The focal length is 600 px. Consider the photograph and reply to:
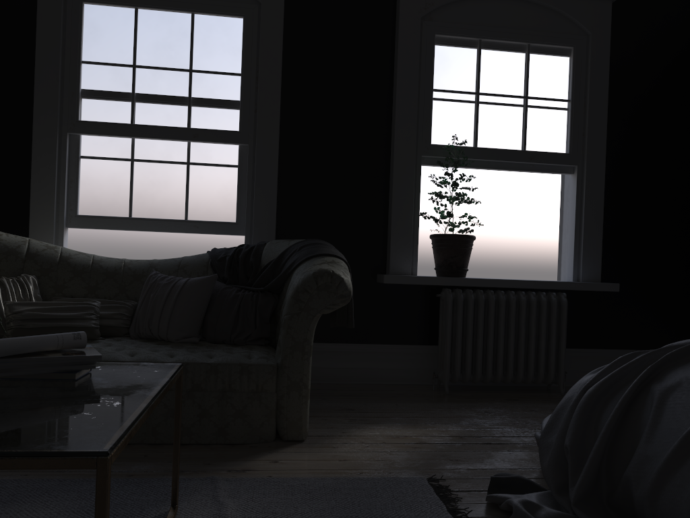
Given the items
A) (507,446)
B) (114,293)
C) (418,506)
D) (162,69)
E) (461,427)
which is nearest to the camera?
(418,506)

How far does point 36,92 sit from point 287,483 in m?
3.60

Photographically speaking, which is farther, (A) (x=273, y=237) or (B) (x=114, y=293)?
(A) (x=273, y=237)

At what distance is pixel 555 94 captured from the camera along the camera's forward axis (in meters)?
5.09

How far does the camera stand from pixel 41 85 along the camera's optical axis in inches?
177

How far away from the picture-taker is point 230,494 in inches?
96.4

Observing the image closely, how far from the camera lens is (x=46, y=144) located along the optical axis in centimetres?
450

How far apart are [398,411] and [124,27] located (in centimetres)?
355

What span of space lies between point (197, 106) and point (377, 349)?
2.43 meters

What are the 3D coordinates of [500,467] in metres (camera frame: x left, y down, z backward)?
(-0.77, 0.97, -2.95)

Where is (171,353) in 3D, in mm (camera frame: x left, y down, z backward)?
(961, 458, -3310)

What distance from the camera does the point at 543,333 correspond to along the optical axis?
15.7 ft

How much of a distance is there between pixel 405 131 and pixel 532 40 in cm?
136

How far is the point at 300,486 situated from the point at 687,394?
1.56 metres

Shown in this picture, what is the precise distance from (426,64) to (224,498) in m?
3.80

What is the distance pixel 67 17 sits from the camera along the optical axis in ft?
14.9

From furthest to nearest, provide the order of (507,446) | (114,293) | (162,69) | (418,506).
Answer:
(162,69), (114,293), (507,446), (418,506)

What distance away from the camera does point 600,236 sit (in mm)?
5100

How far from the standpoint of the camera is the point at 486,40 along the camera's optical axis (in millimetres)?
4996

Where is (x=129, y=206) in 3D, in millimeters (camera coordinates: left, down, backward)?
(1688, -503, -4684)

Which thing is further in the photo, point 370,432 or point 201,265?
point 201,265

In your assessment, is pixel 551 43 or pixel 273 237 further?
pixel 551 43

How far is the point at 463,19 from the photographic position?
497 cm
